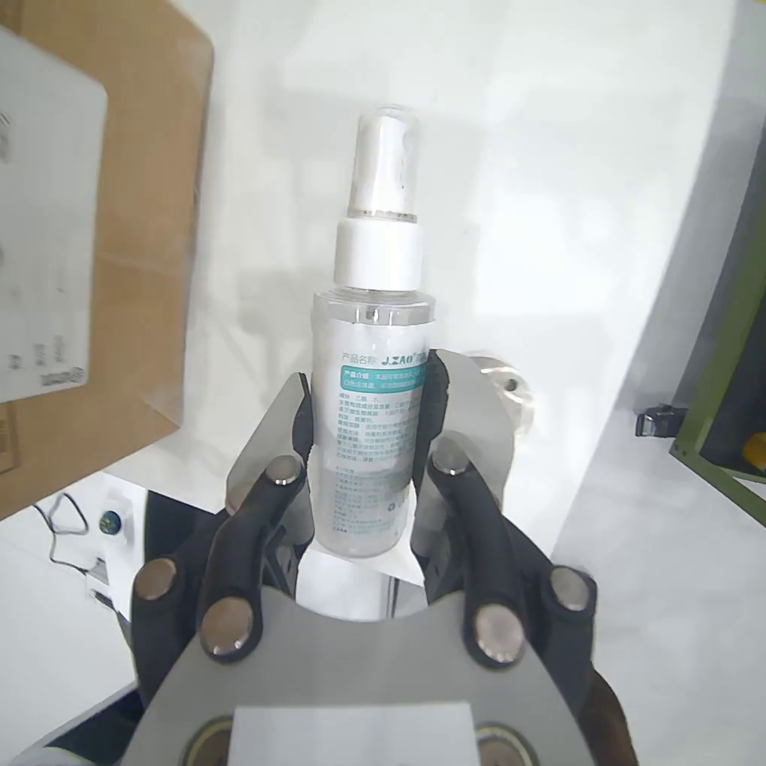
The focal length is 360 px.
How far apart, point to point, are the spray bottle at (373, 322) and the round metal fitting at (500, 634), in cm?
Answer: It comes to 7.5 centimeters.
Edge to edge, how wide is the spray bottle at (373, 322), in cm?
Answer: Something like 3.5 centimeters.
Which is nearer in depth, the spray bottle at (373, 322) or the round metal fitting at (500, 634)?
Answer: The round metal fitting is closer to the camera.
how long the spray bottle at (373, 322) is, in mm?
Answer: Roughly 137 millimeters.
